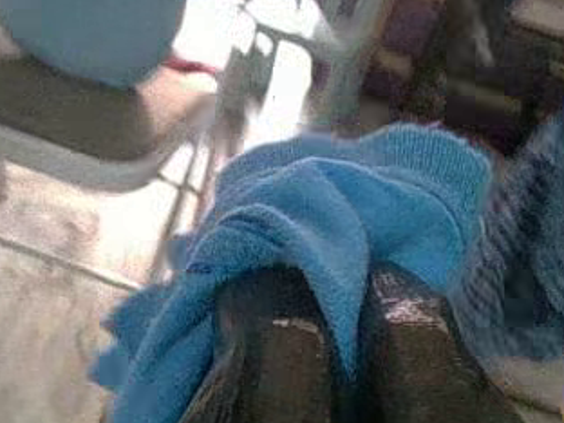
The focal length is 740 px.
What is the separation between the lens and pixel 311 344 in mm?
69

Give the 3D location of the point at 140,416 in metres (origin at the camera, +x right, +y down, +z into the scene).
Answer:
(-0.020, 0.028, 0.101)

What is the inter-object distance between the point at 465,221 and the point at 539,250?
27.21 inches

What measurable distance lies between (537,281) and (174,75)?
619 millimetres

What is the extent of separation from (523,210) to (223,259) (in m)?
0.72

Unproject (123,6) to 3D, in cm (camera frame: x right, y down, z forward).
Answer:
(-21.2, -27.4, 99.5)

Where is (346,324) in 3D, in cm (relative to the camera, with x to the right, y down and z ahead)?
(0.7, 1.2, 7.7)

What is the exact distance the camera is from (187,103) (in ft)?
3.44

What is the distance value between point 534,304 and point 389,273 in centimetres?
72.4

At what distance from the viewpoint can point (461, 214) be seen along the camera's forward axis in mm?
103

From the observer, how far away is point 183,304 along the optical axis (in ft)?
0.32

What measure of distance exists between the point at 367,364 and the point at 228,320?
18 millimetres

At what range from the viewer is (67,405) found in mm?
1055

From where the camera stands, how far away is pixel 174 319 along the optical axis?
9.9 cm

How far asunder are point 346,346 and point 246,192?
0.107 feet

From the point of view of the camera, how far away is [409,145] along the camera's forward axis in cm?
10.7

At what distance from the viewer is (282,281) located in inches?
3.34

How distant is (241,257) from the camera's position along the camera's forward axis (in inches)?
3.57
